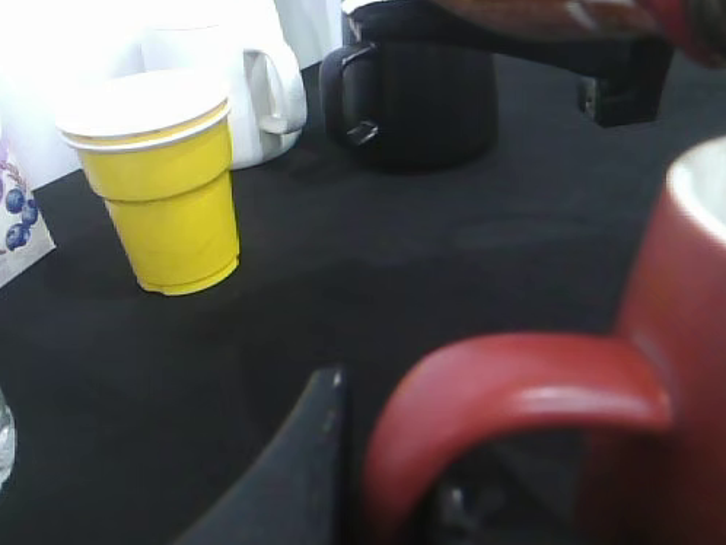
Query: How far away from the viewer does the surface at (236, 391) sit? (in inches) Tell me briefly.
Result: The distance from the camera to the surface at (236, 391) is 10.3 inches.
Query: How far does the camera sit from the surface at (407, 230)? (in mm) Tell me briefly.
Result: In this image, the depth of the surface at (407, 230) is roughly 343 millimetres.
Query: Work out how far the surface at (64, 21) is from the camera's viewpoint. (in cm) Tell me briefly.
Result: The surface at (64, 21) sits 42.7 centimetres from the camera.
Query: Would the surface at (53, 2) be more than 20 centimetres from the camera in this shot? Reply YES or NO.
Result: YES
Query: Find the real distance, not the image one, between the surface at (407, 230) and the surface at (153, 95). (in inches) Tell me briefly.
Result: Taking depth into account, the surface at (407, 230) and the surface at (153, 95) are 5.1 inches apart.
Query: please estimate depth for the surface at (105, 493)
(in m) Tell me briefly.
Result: The estimated depth of the surface at (105, 493) from the camera is 0.229 metres.
